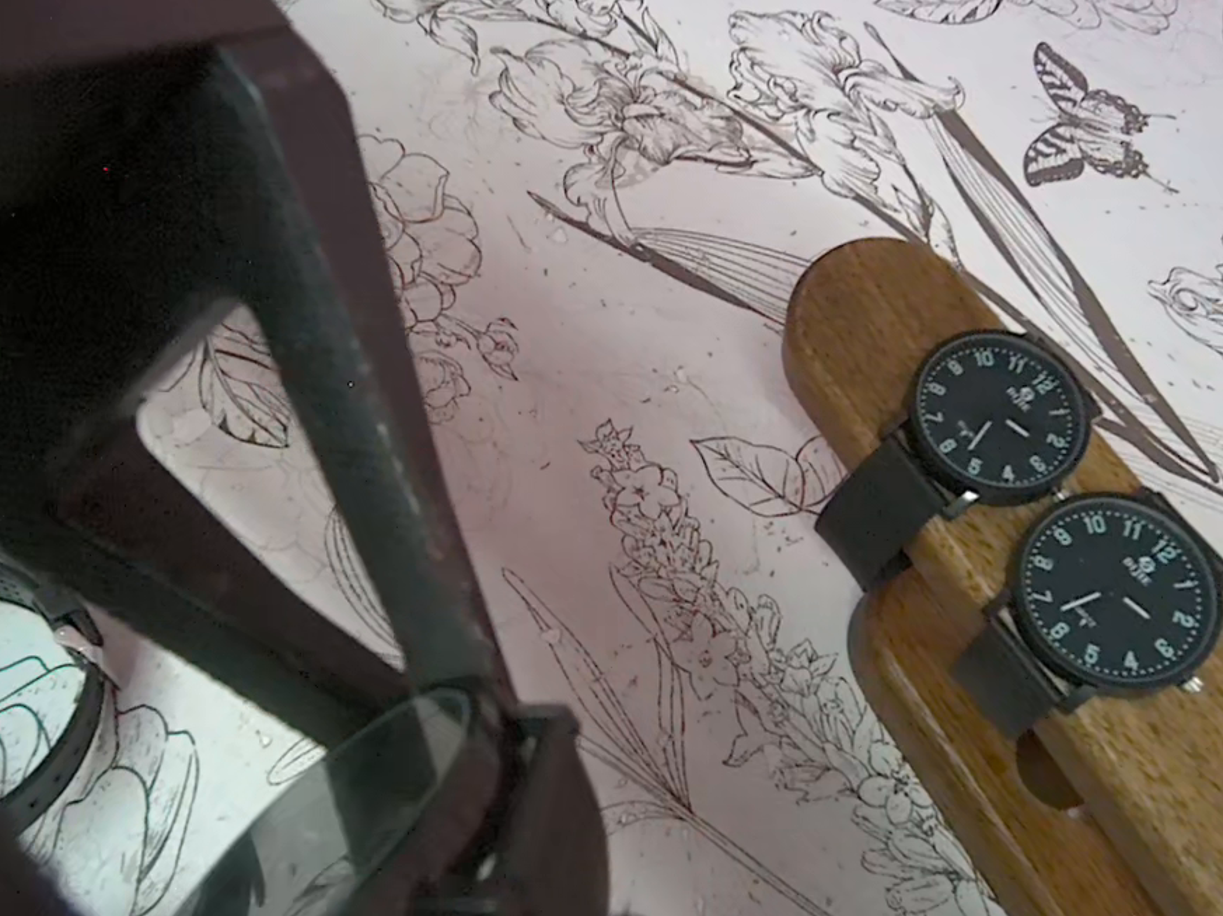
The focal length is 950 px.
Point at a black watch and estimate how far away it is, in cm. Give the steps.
Position in the image: (996, 427)
Edge pixels: (820, 511), (1075, 376)
Span in pixels = √((1075 − 820)² + (511 − 376)²) = 289 px
Actual span ≈ 6.6 cm
Depth = focal length × actual span / span in pixels = 950 × 6.6 / 289 = 21.7 cm
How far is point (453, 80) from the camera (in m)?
0.40
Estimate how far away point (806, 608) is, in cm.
28.9
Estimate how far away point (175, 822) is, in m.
0.24
